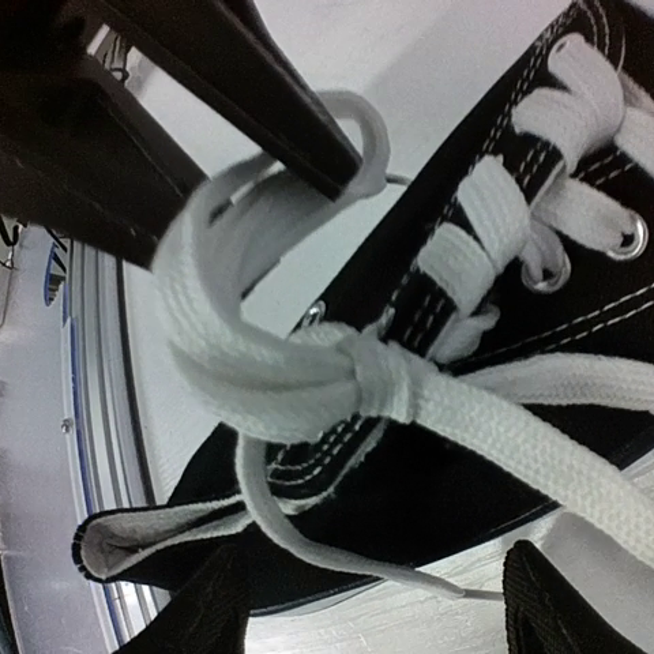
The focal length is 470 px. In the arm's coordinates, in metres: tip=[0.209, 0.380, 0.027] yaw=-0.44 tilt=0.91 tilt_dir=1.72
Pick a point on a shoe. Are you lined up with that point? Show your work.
Shoe: pixel (600, 307)
Spot straight below the gripper: (387, 562)
Gap right in the picture ≈ 0.048 m
Gap up in the picture ≈ 0.048 m
Picture right, in the arm's axes = (cos(yaw), sin(yaw)) = (cos(-0.44), sin(-0.44)) = (0.905, -0.426)
Picture up, in the arm's axes = (-sin(yaw), cos(yaw)) = (0.426, 0.905)
Move = gap right × picture right + gap up × picture up = 0.048 × (0.905, -0.426) + 0.048 × (0.426, 0.905) = (0.064, 0.023) m
Target = tip + move = (0.209, 0.380) + (0.064, 0.023) = (0.273, 0.403) m
Distance to move = √(0.064² + 0.023²) = 0.068 m
Lined up (within 0.02 m)? 0.068 ≥ 0.02, so no
